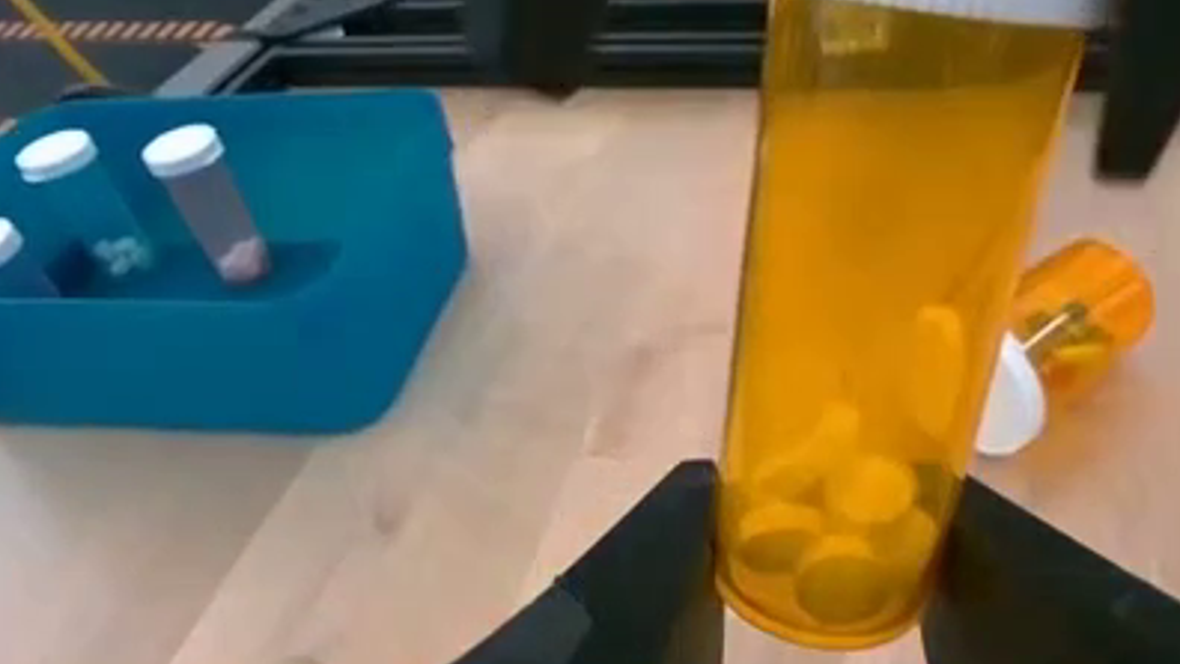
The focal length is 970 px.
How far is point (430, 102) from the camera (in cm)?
35.9
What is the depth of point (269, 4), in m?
2.736
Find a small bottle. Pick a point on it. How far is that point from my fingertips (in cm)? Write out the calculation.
Where the fingertips would meet: pixel (824, 510), depth: about 11.0 cm
Small bottle: pixel (186, 153), depth: about 35.7 cm
Forward = object depth - fingertip depth = 35.7 - 11.0 = 24.7 cm
Right of the fingertips: about -21.5 cm
Down from the fingertips: about -9.0 cm
Total distance = sqrt(forward^2 + right^2 + down^2) = sqrt(24.7^2 + (-21.5)^2 + (-9.0)^2) = 34.0 cm
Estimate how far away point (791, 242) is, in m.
0.074
